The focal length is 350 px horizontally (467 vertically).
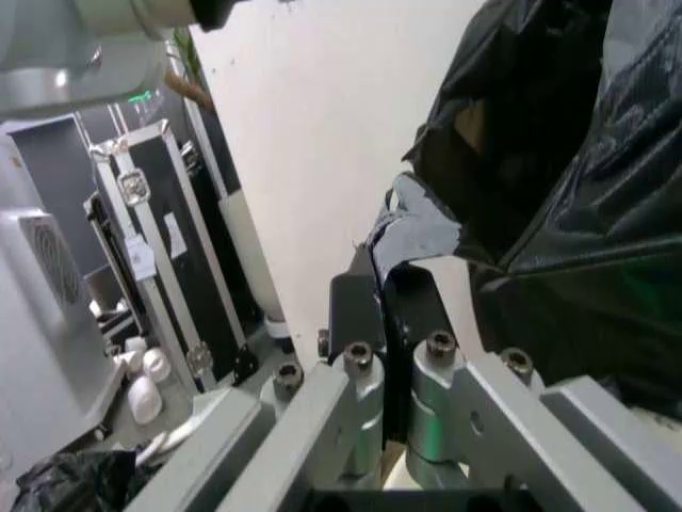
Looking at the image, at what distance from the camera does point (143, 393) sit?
136.9 cm

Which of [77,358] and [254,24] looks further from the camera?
[77,358]

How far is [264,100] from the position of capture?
0.656 metres

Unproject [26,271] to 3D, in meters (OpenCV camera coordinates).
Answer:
(-1.177, 0.038, 1.290)

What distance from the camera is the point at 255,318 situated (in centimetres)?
151.5

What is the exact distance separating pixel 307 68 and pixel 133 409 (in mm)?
1267

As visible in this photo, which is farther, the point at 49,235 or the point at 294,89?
the point at 49,235

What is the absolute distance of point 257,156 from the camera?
0.725 metres

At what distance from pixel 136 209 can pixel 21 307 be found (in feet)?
1.994

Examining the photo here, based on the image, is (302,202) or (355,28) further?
(302,202)

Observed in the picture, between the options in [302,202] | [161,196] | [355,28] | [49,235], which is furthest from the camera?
[49,235]

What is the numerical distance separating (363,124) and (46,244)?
1.576 metres

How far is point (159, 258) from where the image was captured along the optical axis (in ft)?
3.597

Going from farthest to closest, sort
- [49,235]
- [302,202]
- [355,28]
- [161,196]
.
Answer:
[49,235] → [161,196] → [302,202] → [355,28]

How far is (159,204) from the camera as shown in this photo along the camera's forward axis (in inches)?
43.26

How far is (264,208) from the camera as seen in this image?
2.514ft

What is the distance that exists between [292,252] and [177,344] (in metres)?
0.611

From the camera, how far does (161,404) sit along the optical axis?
4.408 ft

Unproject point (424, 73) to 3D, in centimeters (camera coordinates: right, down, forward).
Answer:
(11.0, -17.5, 43.4)

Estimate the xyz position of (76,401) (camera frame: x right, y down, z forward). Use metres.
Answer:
(-1.019, 0.419, 1.329)

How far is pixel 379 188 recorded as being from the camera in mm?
533

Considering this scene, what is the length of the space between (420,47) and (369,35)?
0.081 meters

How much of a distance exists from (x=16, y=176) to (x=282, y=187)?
4.858 ft
